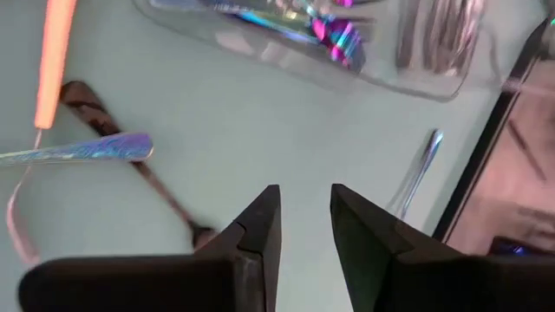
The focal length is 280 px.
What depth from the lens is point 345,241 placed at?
87 millimetres

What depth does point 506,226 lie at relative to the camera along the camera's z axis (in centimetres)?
234.4

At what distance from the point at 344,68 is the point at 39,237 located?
0.301 meters

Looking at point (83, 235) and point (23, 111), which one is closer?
point (23, 111)

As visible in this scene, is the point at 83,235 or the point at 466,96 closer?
the point at 83,235

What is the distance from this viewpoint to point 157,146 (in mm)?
225

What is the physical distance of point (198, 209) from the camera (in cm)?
24.8

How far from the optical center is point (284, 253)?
0.298 metres

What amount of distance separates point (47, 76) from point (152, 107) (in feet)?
0.215

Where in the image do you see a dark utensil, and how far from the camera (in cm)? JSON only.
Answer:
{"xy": [158, 185], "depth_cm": 22.9}

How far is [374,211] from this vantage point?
80mm

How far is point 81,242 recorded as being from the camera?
8.21 inches

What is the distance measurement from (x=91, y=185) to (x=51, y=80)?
0.248 ft

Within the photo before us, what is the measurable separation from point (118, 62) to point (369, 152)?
269mm

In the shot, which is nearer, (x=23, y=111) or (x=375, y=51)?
(x=23, y=111)

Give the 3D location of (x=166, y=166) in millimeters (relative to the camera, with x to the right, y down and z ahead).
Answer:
(-90, 8, 230)

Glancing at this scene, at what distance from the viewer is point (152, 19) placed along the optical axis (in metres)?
0.210

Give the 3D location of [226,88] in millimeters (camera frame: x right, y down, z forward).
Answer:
(-43, -59, 244)

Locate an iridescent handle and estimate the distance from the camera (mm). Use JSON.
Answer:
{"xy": [82, 149], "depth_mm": 185}
